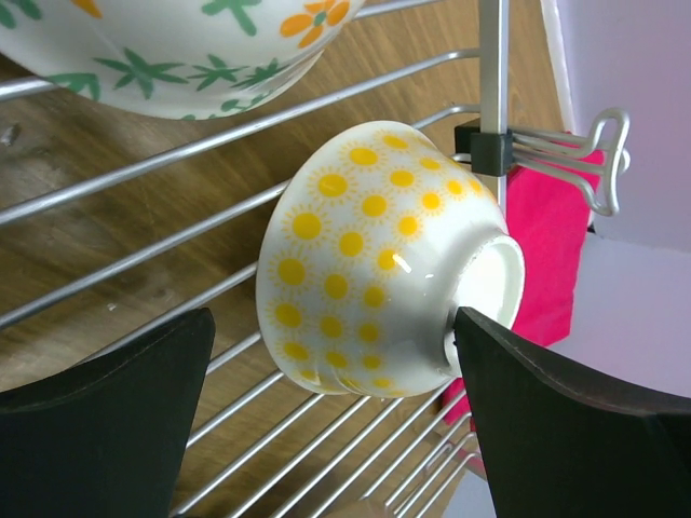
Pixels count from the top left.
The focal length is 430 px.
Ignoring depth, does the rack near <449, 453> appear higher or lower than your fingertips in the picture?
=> lower
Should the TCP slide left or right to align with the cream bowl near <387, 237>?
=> right
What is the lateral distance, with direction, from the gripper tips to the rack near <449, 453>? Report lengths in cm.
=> right: 8.9
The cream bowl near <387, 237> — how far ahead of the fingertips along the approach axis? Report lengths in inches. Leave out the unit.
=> 0.3
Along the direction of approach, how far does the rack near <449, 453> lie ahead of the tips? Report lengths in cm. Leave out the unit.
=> 2.0
